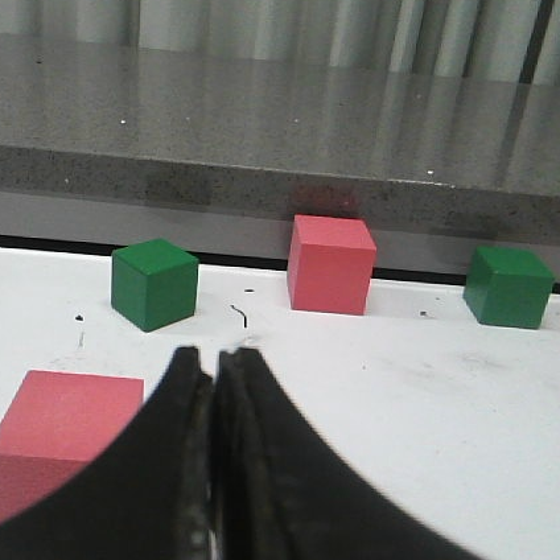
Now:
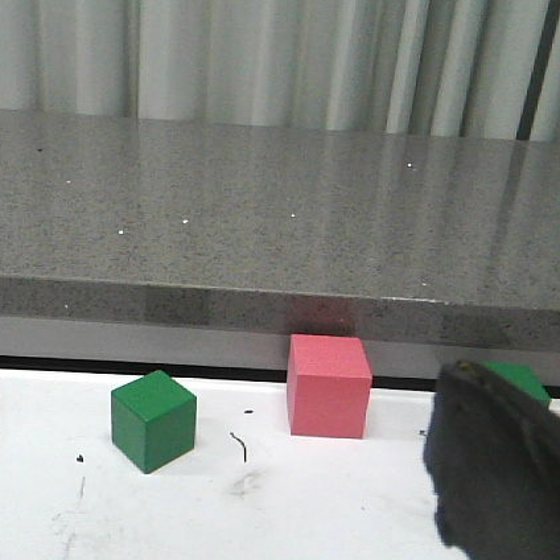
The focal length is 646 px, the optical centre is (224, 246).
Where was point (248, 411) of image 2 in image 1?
[249, 290]
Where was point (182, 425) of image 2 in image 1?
[184, 288]
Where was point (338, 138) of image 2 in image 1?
[342, 71]
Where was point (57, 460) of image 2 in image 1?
[55, 318]
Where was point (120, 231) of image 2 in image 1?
[122, 121]
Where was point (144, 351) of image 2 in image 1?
[144, 235]
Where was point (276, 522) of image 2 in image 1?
[277, 375]
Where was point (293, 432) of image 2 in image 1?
[294, 307]
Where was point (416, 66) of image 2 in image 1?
[422, 2]
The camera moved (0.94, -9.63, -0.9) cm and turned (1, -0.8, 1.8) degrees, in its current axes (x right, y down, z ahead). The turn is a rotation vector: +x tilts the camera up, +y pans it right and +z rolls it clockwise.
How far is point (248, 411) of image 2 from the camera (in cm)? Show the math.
Same point in image 1: (249, 290)
Lens distortion: small
With the camera's turn undone = (249, 290) rotated by (-1, 0.8, -1.8) degrees = (260, 300)
Shift in y = 300 - 411 = -111 px
Pixels from centre = 300 - 246 = 54 px
Depth = (focal length * move down - pixels from centre * move ahead) / shift = (646 * (-9.63) - 54 * (-0.9)) / (-111) = (-6220.98 - (-48.6)) / (-111) = -6172.38 / (-111) = 55.6 cm
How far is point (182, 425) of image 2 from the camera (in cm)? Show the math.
Same point in image 1: (184, 288)
Lens distortion: small
With the camera's turn undone = (184, 288) rotated by (-1, 0.8, -1.8) degrees = (195, 300)
Shift in y = 300 - 425 = -125 px
Pixels from centre = 300 - 246 = 54 px
Depth = (focal length * move down - pixels from centre * move ahead) / shift = (646 * (-9.63) - 54 * (-0.9)) / (-125) = (-6220.98 - (-48.6)) / (-125) = -6172.38 / (-125) = 49.4 cm
